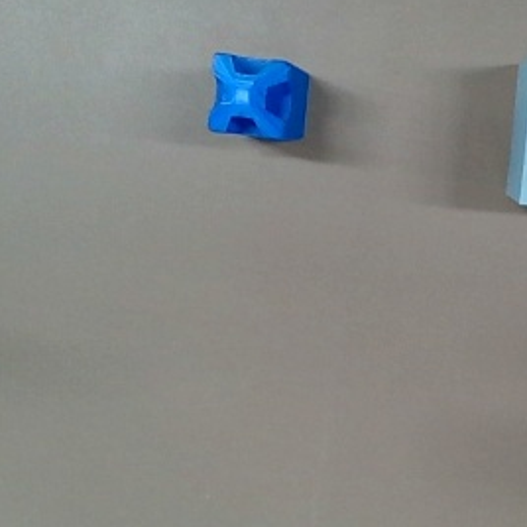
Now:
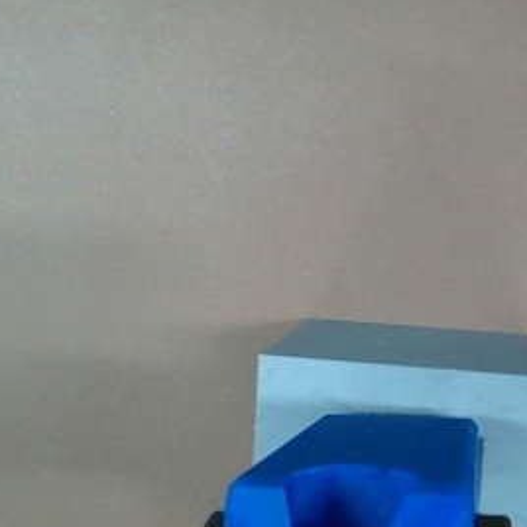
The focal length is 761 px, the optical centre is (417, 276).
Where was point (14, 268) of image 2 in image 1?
[340, 29]
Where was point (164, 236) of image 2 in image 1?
[432, 10]
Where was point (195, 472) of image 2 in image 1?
[446, 156]
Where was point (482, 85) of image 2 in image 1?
out of view
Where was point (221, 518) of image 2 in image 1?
on the gripper
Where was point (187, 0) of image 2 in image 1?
out of view
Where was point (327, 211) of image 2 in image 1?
out of view
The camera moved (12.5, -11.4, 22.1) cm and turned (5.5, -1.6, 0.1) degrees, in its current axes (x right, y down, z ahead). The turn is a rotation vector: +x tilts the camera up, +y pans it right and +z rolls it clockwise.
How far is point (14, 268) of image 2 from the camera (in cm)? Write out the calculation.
Same point in image 1: (340, 29)
Lens distortion: small
With the camera's turn undone = (340, 29) rotated by (-5.5, 1.6, -0.1) degrees = (363, 108)
Parallax in x = 363 − 14 = 349 px
Pixels from centre = 363 − 417 = -54 px
Depth = (focal length × move right − pixels from centre × move ahead) / parallax = (761 × 12.5 − (-54) × 22.1) / 349 = (9512.5 − (-1193.4)) / 349 = 10705.9 / 349 = 30.7 cm
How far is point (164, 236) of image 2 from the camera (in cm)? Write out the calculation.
Same point in image 1: (432, 10)
Lens distortion: small
With the camera's turn undone = (432, 10) rotated by (-5.5, 1.6, -0.1) degrees = (452, 89)
Parallax in x = 452 − 164 = 288 px
Pixels from centre = 452 − 417 = 35 px
Depth = (focal length × move right − pixels from centre × move ahead) / parallax = (761 × 12.5 − 35 × 22.1) / 288 = (9512.5 − 773.5) / 288 = 8739 / 288 = 30.3 cm
